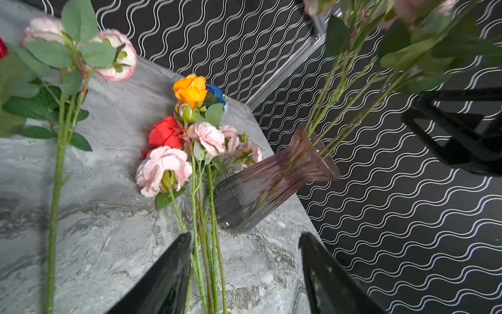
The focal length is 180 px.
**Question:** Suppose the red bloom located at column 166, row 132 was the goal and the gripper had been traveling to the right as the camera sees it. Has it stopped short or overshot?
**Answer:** overshot

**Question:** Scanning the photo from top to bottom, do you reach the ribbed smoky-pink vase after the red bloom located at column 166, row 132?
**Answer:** yes

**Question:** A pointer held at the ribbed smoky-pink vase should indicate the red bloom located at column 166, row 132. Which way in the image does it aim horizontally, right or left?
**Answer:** left

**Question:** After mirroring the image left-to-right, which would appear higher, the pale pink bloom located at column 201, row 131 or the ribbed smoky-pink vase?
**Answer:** the pale pink bloom

